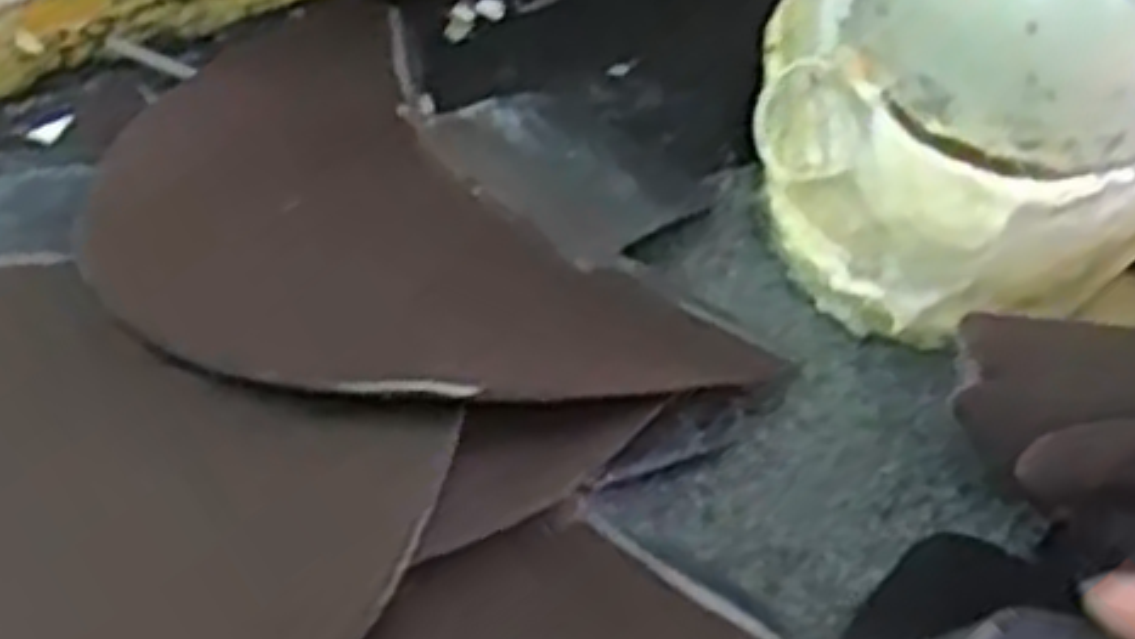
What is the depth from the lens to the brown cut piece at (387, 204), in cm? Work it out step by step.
Opposite edges: (79, 231), (779, 369)
Actual size across the view ≈ 20.8 cm
Size in pixels = √((779 − 79)² + (369 − 231)²) = 713 px
Focal length ≈ 1540 px
Distance from the camera = focal length × actual size ÷ size in pixels = 1540 × 20.8 ÷ 713 = 44.9 cm
